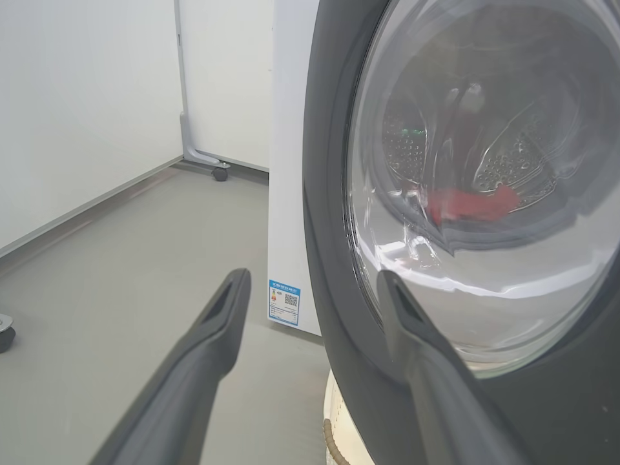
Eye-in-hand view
Prompt: Compute the norm of the vector from pixel (x=8, y=409) to pixel (x=118, y=371).
Options: 6.2 inches | 11.0 inches
Response: 6.2 inches

Prompt: depth of the blue label located at (x=285, y=303)
Options: 45.2 inches | 23.5 inches
Response: 23.5 inches

Prompt: Tell me the distance from the viewpoint to pixel (x=274, y=308).
Options: 24.2 inches | 44.7 inches
Response: 24.2 inches

Prompt: Find the depth of pixel (x=178, y=258).
Options: 31.5 inches | 45.9 inches
Response: 31.5 inches

Prompt: Guess how far pixel (x=8, y=409) is from the lens.
Options: 31.0 inches | 18.6 inches | 11.2 inches | 51.6 inches
Response: 18.6 inches

